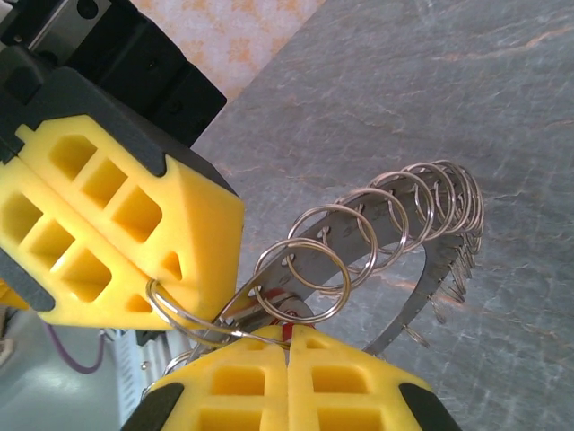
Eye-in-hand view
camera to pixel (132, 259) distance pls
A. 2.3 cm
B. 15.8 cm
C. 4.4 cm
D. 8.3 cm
D.
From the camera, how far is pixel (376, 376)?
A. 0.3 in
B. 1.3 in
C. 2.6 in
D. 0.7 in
C.
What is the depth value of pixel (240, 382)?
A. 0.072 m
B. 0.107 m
A.
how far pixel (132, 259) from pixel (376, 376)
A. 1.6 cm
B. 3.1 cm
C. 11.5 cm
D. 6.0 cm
D.
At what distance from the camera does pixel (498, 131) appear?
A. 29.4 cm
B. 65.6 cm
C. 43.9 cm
A.
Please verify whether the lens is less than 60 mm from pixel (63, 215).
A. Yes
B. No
B.
